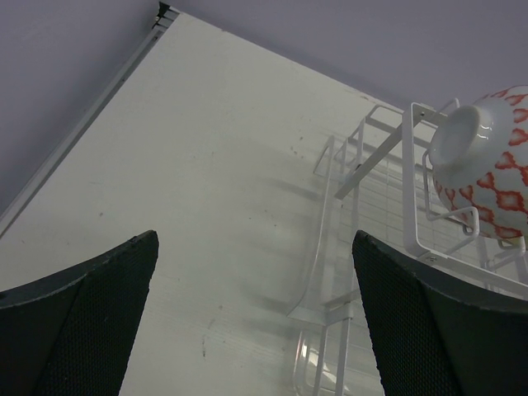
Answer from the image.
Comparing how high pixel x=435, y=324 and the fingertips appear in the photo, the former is lower.
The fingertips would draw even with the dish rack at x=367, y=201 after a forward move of 29 centimeters.
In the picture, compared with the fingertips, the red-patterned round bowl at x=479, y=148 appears higher.
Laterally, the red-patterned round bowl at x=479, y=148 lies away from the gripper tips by 15 centimeters to the right.
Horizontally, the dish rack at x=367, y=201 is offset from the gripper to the right.
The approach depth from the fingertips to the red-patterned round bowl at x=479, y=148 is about 9 centimeters.
